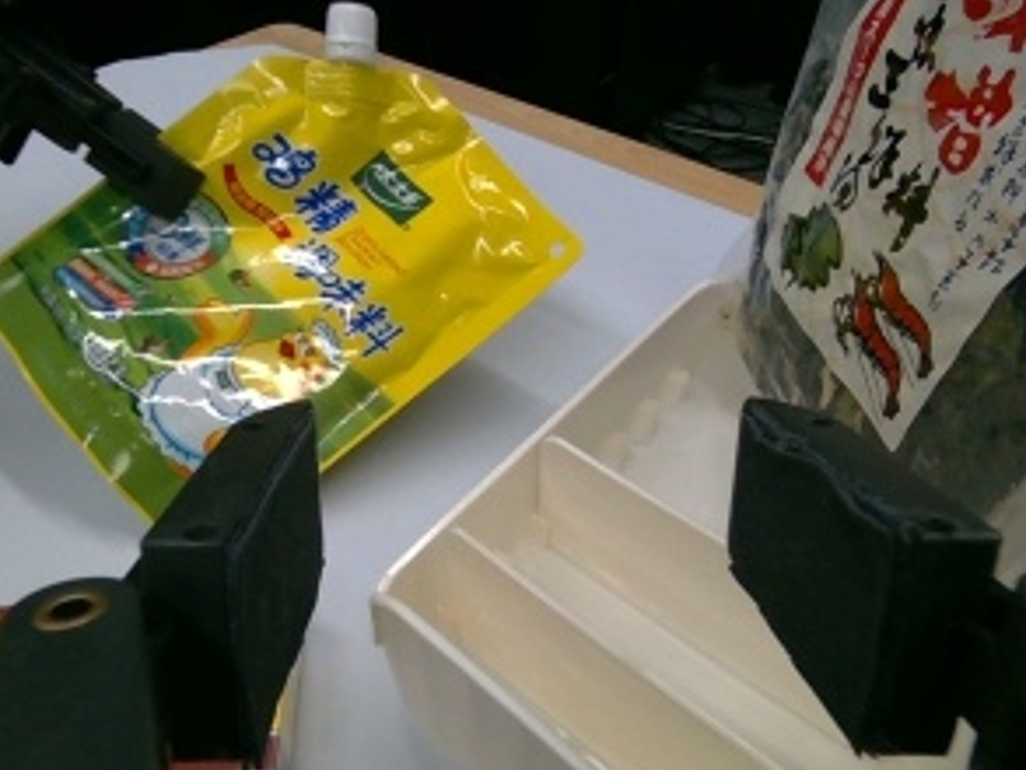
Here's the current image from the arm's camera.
Question: How broad is the yellow pouch, in inches? Number only.
Answer: 7.9

Question: Estimate the camera's range to the yellow pouch. (Unit: inches) Number only.
Answer: 12.2

